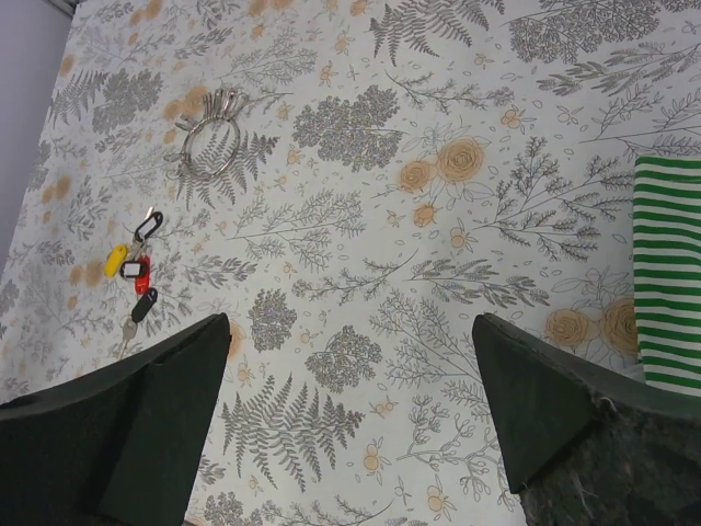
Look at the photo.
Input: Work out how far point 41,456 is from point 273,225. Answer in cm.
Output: about 39.1 cm
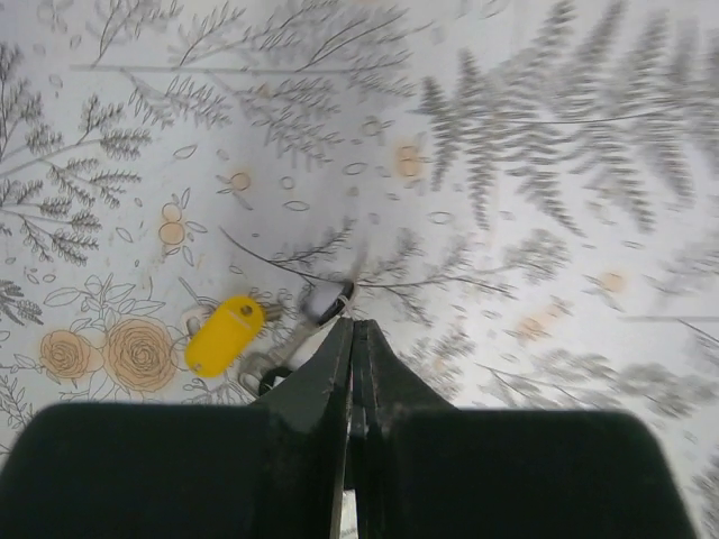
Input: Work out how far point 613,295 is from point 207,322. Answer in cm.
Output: about 19.0 cm
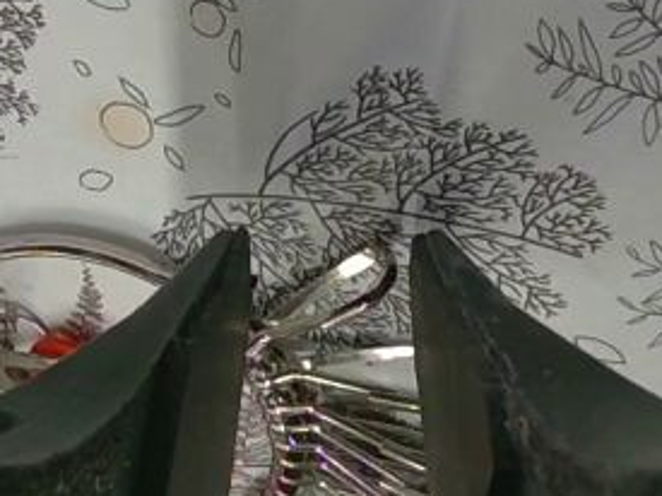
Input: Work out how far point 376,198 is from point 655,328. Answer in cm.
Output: about 5.1 cm
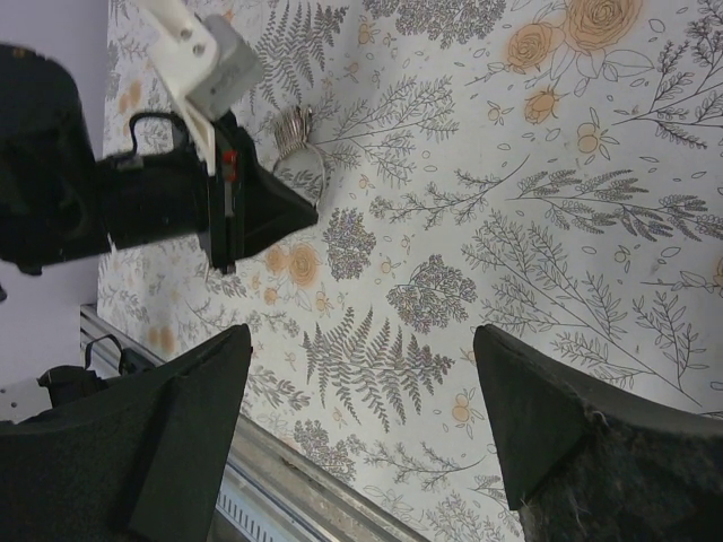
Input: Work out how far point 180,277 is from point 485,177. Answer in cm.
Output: about 41.7 cm
